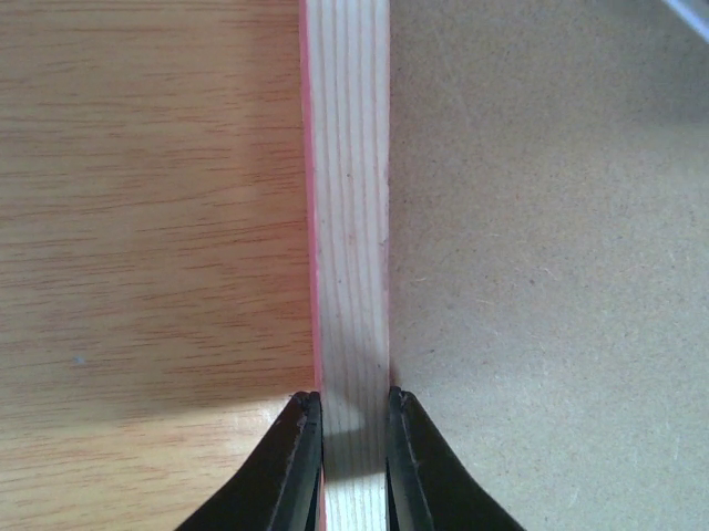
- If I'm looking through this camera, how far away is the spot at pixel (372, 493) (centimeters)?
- 9.3 cm
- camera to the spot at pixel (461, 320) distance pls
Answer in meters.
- 0.101 m
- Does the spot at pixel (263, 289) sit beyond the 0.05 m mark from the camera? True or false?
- true
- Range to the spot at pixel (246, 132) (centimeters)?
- 9.1 cm
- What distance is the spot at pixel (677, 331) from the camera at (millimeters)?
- 113 mm
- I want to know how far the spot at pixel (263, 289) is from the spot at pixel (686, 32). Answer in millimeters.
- 110 mm
